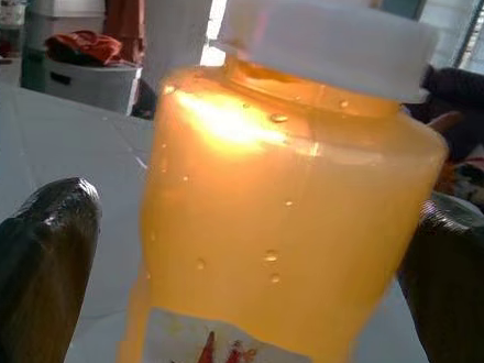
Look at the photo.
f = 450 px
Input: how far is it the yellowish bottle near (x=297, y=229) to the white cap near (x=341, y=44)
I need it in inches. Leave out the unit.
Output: 1.2
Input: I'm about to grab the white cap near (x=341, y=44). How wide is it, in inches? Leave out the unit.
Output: 0.5
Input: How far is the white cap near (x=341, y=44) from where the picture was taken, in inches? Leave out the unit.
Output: 2.6
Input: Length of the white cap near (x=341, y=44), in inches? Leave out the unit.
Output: 1.3
